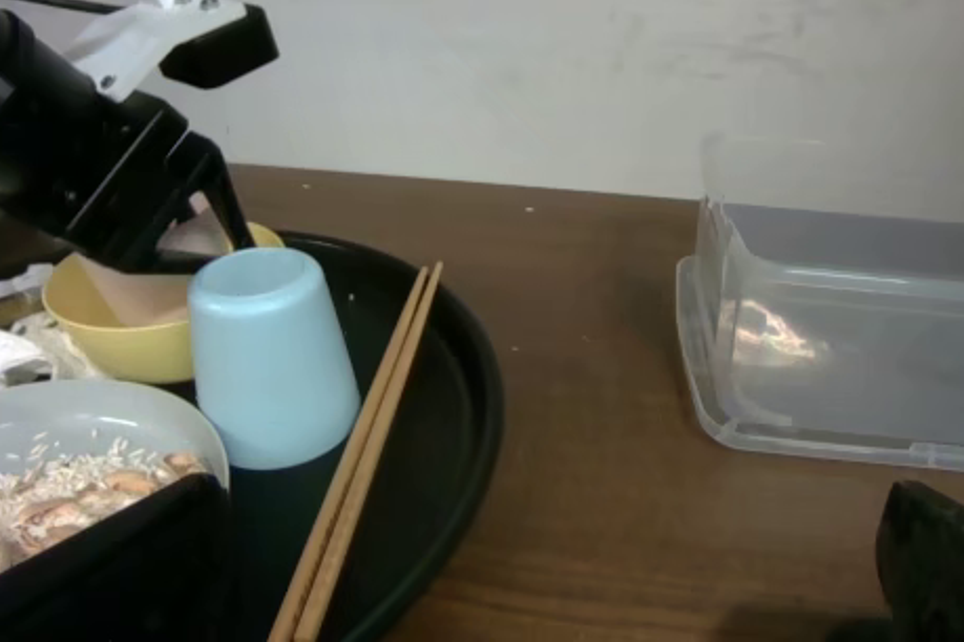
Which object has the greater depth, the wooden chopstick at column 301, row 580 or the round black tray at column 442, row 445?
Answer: The round black tray
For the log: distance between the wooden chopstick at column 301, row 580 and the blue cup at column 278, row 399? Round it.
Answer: About 8 cm
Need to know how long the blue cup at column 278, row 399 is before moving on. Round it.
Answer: About 10 cm
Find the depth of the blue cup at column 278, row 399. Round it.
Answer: About 30 cm
